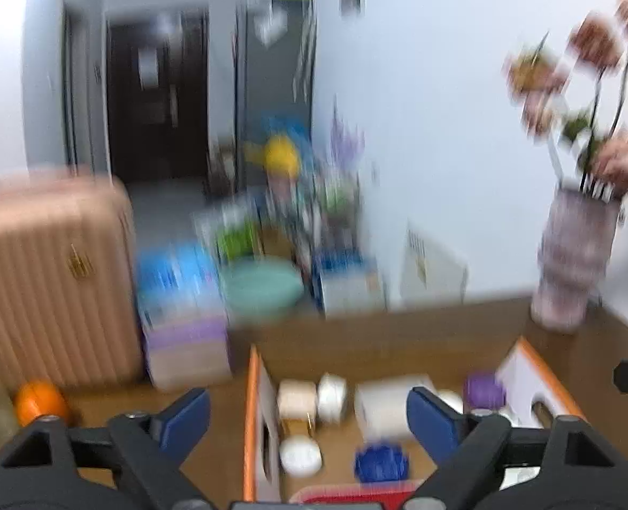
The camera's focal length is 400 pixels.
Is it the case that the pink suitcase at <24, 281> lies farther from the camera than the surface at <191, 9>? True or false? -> False
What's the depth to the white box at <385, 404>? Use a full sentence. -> Measured from the camera, the white box at <385, 404> is 386 millimetres away.
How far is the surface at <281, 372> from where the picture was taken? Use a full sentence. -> From the viewpoint of this photo, the surface at <281, 372> is 427 millimetres away.
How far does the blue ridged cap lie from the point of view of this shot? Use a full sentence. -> The camera is separated from the blue ridged cap by 337 millimetres.
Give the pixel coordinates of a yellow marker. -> I can't see the yellow marker here.
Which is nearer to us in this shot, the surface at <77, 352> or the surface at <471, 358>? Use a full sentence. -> Between the surface at <77, 352> and the surface at <471, 358>, the one closer to the camera is the surface at <77, 352>.
